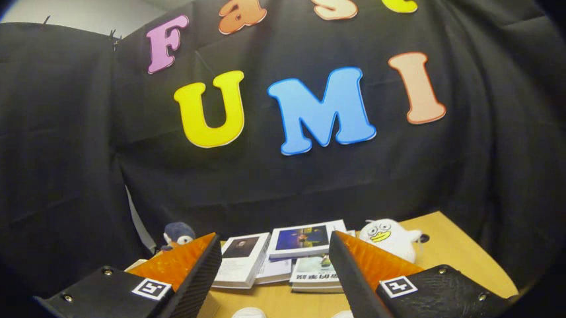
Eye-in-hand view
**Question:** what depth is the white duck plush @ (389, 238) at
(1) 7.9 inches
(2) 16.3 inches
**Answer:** 2

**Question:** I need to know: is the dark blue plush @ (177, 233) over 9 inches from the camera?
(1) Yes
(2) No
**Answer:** 1

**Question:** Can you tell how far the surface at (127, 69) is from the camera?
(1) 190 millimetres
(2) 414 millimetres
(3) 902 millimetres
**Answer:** 3

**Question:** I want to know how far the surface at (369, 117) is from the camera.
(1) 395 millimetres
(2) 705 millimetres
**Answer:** 2

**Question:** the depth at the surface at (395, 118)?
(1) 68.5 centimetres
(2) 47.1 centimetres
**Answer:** 1

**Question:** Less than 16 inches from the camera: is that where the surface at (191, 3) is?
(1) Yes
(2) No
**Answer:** 2

